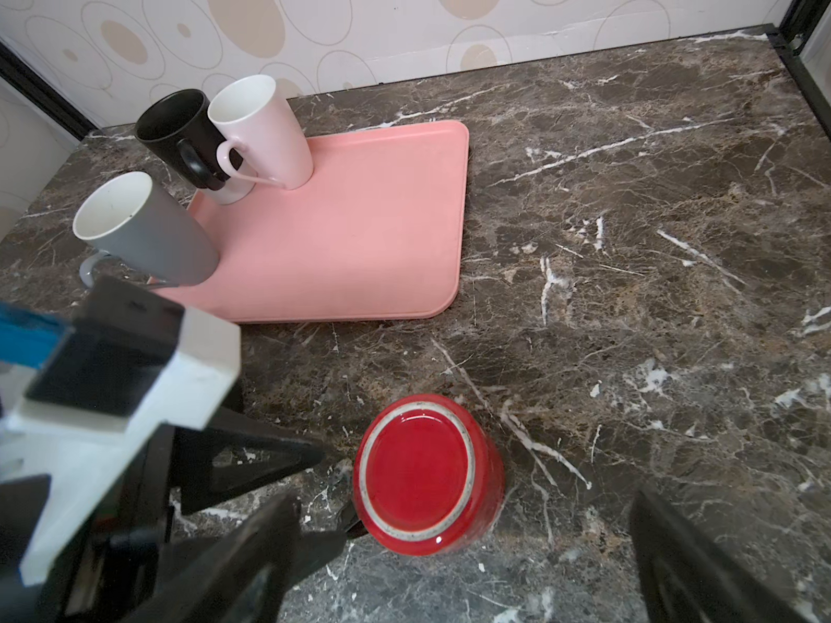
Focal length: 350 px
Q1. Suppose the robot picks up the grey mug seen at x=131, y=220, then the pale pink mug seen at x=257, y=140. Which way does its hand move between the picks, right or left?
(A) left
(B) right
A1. B

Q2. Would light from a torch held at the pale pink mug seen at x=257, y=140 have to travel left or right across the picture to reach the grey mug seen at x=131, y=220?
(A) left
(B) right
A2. A

